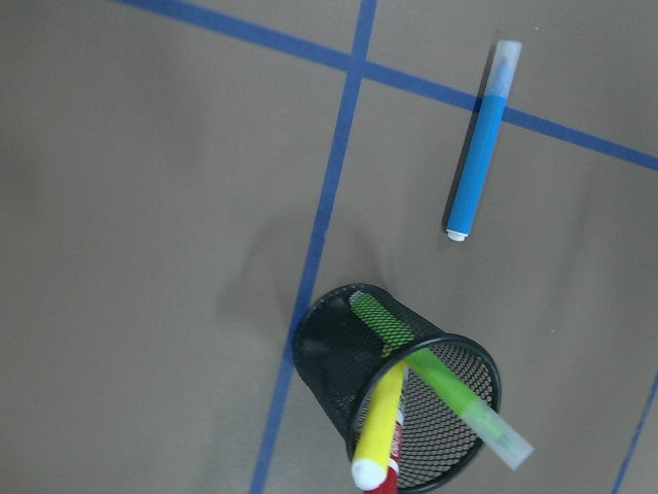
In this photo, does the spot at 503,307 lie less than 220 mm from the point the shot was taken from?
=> No.
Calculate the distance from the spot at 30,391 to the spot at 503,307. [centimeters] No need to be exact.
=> 32 cm.
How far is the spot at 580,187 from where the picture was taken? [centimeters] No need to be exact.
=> 37 cm.
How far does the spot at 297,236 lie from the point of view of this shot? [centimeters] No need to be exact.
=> 29 cm.
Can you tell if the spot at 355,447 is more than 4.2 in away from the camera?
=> Yes.
